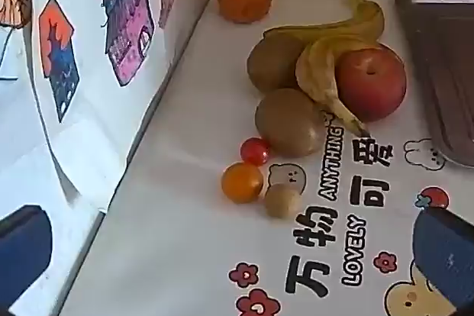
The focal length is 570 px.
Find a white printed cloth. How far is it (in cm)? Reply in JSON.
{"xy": [199, 278], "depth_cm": 39.3}
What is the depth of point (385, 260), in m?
0.40
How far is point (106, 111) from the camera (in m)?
0.41
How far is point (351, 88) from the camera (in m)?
0.49
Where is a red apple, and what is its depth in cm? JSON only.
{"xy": [371, 81], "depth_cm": 48.8}
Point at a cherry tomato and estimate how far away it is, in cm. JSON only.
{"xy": [254, 152], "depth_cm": 46.8}
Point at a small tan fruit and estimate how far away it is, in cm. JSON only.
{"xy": [281, 201], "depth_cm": 42.7}
